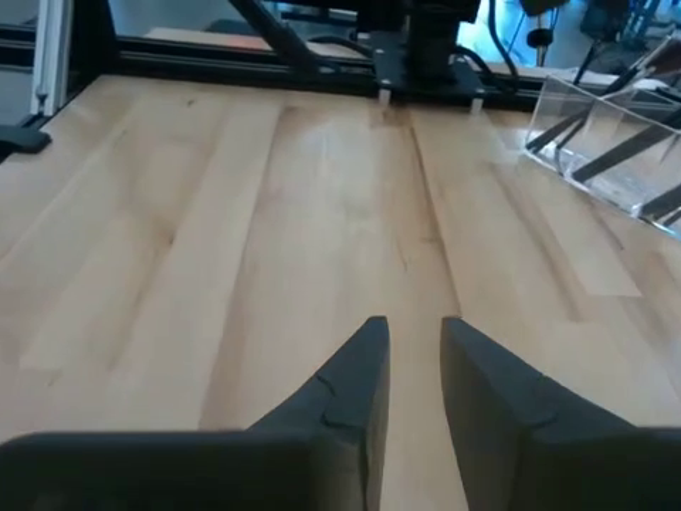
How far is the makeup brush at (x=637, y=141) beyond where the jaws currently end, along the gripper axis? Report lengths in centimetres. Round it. Around 27 cm forward.
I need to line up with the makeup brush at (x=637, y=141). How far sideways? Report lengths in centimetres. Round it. That's 19 cm to the right.
